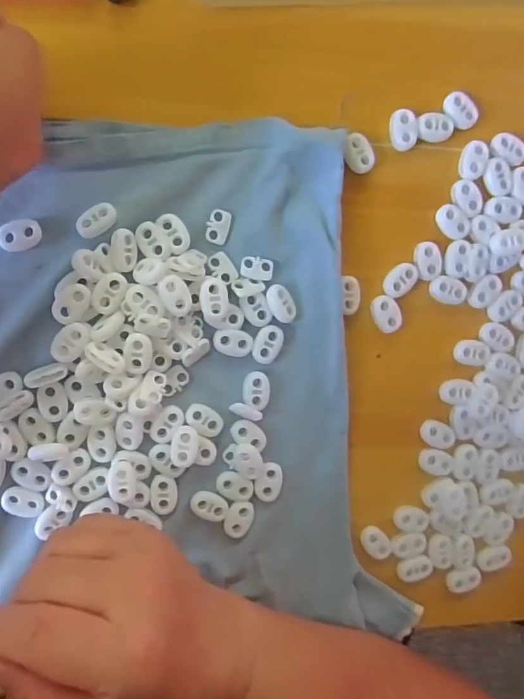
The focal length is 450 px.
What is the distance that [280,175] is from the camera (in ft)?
0.82

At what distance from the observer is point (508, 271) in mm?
301

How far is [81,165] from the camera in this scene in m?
0.23

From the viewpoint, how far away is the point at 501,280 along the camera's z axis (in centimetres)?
30.0

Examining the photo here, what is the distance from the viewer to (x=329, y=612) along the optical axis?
28.5 centimetres

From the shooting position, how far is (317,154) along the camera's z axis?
0.822ft

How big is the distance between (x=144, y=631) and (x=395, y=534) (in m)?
0.17

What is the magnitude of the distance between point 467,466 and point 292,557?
0.12m

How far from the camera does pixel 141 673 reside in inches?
6.65

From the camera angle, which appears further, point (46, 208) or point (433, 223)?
point (433, 223)

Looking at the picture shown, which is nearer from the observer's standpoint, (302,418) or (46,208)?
(46,208)

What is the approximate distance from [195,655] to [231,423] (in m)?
0.11

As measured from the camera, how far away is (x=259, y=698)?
0.22 metres

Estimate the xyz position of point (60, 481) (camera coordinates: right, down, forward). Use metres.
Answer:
(-0.110, 0.071, 0.234)

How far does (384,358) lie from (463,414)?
0.194 feet

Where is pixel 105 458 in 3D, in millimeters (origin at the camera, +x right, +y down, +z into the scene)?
(-87, 60, 240)

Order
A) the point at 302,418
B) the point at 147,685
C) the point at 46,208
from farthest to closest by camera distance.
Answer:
the point at 302,418 > the point at 46,208 > the point at 147,685

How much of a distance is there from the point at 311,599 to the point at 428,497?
9.5 cm

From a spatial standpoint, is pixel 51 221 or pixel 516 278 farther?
pixel 516 278

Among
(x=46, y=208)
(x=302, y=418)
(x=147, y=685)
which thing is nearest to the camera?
(x=147, y=685)

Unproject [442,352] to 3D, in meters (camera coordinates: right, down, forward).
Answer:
(0.108, 0.001, 0.294)

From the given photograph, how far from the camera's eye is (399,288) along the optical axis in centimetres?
27.6
